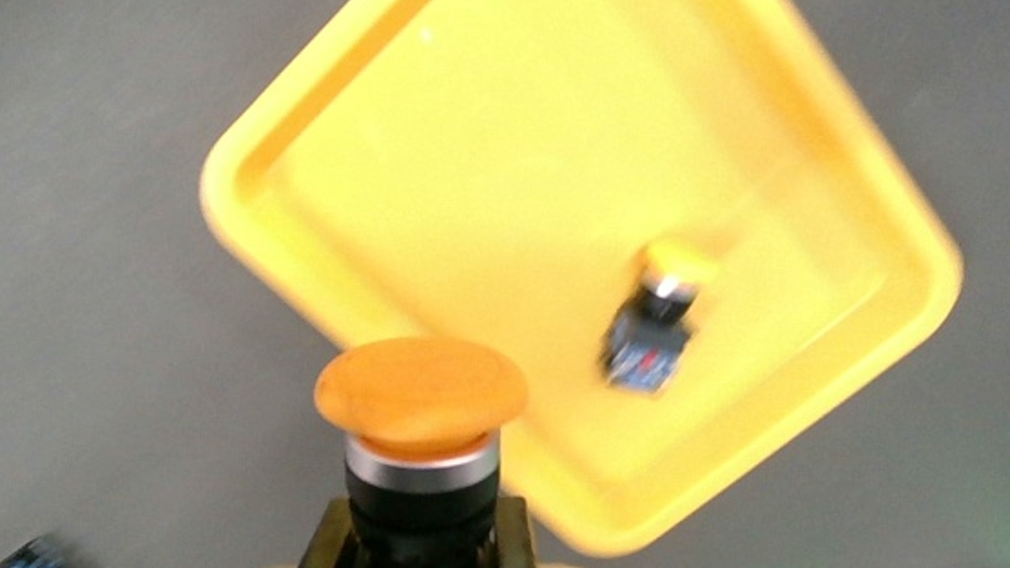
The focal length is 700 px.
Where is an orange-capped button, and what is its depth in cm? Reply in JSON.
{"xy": [423, 398], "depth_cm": 12.1}
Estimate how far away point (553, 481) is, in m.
0.416
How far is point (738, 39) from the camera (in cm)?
34.5
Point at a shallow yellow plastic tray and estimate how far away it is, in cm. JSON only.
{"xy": [575, 78], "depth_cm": 34.9}
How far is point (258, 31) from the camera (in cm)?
33.5
